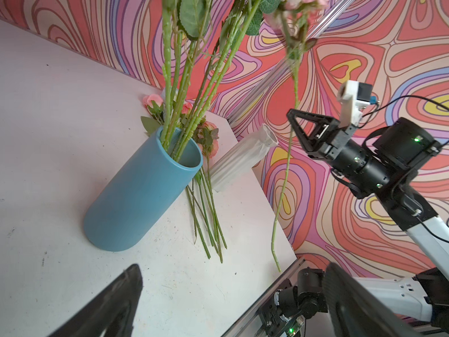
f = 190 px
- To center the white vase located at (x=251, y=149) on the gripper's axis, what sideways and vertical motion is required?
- 52 millimeters right, then 107 millimeters down
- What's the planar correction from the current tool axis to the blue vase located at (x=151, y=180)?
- 99 millimeters left, then 30 millimeters down
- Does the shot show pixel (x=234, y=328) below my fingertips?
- yes
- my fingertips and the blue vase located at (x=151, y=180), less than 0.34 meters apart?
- yes
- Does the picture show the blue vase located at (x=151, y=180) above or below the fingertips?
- above
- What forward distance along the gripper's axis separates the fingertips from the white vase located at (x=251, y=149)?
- 422 millimeters
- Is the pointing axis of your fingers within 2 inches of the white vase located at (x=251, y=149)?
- no
